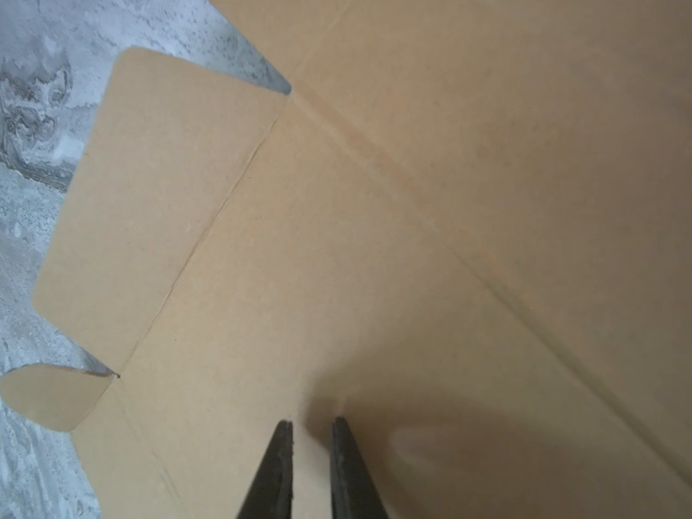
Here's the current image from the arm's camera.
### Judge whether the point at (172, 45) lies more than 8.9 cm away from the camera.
Yes.

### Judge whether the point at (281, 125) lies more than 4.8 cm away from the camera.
Yes.

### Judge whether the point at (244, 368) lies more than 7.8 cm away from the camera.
Yes.

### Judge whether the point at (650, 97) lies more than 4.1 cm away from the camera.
Yes.

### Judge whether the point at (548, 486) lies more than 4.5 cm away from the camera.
Yes.

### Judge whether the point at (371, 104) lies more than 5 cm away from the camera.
Yes.

